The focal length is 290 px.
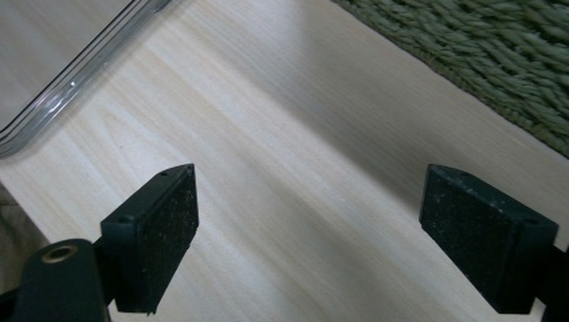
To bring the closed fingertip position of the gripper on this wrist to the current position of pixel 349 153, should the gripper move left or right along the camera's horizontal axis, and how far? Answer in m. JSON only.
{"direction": "right", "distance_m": 0.022}

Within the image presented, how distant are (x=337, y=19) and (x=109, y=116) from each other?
0.434ft

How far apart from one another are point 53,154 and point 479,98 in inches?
8.55

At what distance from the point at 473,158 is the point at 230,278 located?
0.123 m

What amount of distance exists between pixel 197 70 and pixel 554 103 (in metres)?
0.157

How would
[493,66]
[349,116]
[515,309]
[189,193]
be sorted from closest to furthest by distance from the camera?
[515,309], [189,193], [493,66], [349,116]

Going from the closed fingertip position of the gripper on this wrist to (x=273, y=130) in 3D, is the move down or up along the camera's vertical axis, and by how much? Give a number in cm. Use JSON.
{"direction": "up", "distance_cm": 2.1}

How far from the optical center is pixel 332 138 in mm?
140

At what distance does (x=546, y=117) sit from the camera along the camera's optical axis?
115 mm

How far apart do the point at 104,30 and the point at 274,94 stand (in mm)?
110

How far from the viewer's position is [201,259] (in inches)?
5.36

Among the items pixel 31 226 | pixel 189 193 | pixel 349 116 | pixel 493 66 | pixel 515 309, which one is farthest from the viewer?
pixel 31 226

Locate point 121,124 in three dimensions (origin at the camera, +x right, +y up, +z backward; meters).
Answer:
(-0.087, 0.020, -0.155)

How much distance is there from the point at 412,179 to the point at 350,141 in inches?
1.28

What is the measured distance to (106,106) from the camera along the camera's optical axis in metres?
0.158

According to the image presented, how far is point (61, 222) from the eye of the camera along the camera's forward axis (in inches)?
5.84

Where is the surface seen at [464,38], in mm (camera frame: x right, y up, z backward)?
(70, 47, -112)

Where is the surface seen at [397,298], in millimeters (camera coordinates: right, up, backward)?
(48, -59, -123)

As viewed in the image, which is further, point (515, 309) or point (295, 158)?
point (295, 158)

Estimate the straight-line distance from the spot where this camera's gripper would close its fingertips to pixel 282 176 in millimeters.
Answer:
29

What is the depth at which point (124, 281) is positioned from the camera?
0.064 meters

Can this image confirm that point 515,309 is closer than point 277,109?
Yes

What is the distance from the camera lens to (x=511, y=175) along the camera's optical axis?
0.418 feet

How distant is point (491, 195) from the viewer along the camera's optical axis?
71 millimetres

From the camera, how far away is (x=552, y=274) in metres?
0.060

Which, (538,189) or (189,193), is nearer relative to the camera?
(189,193)

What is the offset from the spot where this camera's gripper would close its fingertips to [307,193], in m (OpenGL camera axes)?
(0.002, -0.009, -0.024)
